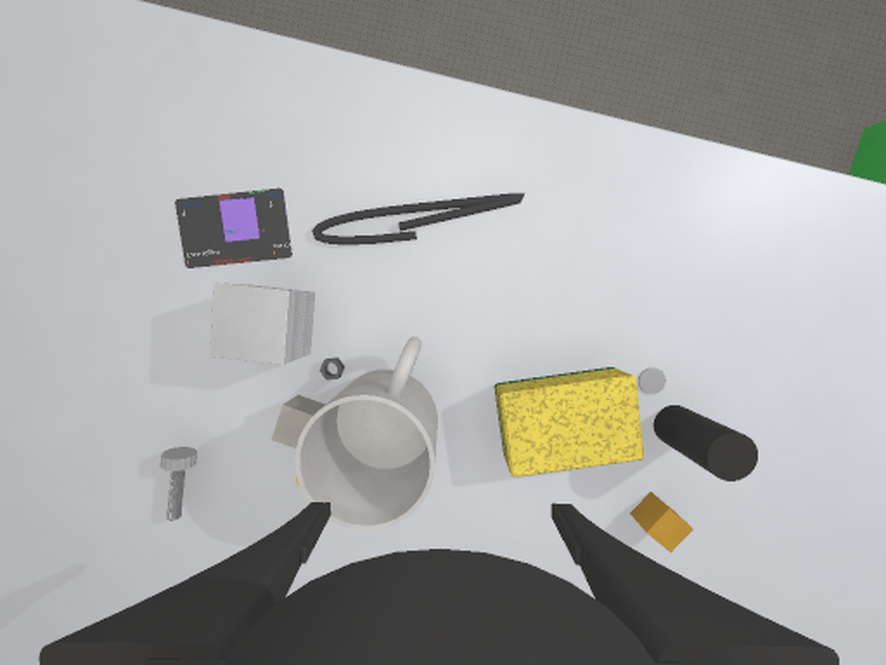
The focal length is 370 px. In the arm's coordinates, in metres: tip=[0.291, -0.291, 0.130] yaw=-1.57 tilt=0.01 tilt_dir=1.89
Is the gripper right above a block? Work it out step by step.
Block: at (295, 419)
Going straight down, the gripper lands at: (444, 373)
Offset right in the picture ≈ -0.111 m
Offset up in the picture ≈ -0.031 m
Picture right, in the arm's axes = (cos(yaw), sin(yaw)) = (cos(-1.57), sin(-1.57)) = (0.001, -1.000)
Picture up, in the arm's axes = (-sin(yaw), cos(yaw)) = (1.000, 0.001)
Move = offset right × picture right + offset up × picture up = -0.111 × (0.001, -1.000) + (-0.031) × (1.000, 0.001) = (-0.031, 0.111) m
Target = tip + move = (0.291, -0.291) + (-0.031, 0.111) = (0.260, -0.180) m
Length of the move = √((-0.031)² + 0.111²) = 0.115 m
Lined up (within 0.02 m)? 0.115 ≥ 0.02, so no
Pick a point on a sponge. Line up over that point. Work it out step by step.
Sponge: at (570, 421)
Going straight down, the gripper lands at: (444, 373)
Offset right in the picture ≈ 0.092 m
Offset up in the picture ≈ -0.027 m
Picture right, in the arm's axes = (cos(yaw), sin(yaw)) = (cos(-1.57), sin(-1.57)) = (0.001, -1.000)
Picture up, in the arm's axes = (-sin(yaw), cos(yaw)) = (1.000, 0.001)
Move = offset right × picture right + offset up × picture up = 0.092 × (0.001, -1.000) + (-0.027) × (1.000, 0.001) = (-0.027, -0.092) m
Target = tip + move = (0.291, -0.291) + (-0.027, -0.092) = (0.264, -0.383) m
Length of the move = √((-0.027)² + (-0.092)²) = 0.096 m
Already lined up (within 0.02 m)? 0.096 ≥ 0.02, so no
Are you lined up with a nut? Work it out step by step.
Nut: at (326, 371)
Going straight down, the gripper lands at: (444, 373)
Offset right in the picture ≈ -0.095 m
Offset up in the picture ≈ 0.001 m
Picture right, in the arm's axes = (cos(yaw), sin(yaw)) = (cos(-1.57), sin(-1.57)) = (0.001, -1.000)
Picture up, in the arm's axes = (-sin(yaw), cos(yaw)) = (1.000, 0.001)
Move = offset right × picture right + offset up × picture up = -0.095 × (0.001, -1.000) + 0.001 × (1.000, 0.001) = (0.001, 0.095) m
Target = tip + move = (0.291, -0.291) + (0.001, 0.095) = (0.292, -0.196) m
Length of the move = √(0.001² + 0.095²) = 0.095 m
Lined up (within 0.02 m)? 0.095 ≥ 0.02, so no
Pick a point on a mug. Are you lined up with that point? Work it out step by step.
Mug: at (372, 447)
Going straight down, the gripper lands at: (444, 373)
Offset right in the picture ≈ -0.058 m
Offset up in the picture ≈ -0.062 m
Picture right, in the arm's axes = (cos(yaw), sin(yaw)) = (cos(-1.57), sin(-1.57)) = (0.001, -1.000)
Picture up, in the arm's axes = (-sin(yaw), cos(yaw)) = (1.000, 0.001)
Move = offset right × picture right + offset up × picture up = -0.058 × (0.001, -1.000) + (-0.062) × (1.000, 0.001) = (-0.062, 0.058) m
Target = tip + move = (0.291, -0.291) + (-0.062, 0.058) = (0.229, -0.233) m
Length of the move = √((-0.062)² + 0.058²) = 0.085 m
Lined up (within 0.02 m)? 0.085 ≥ 0.02, so no
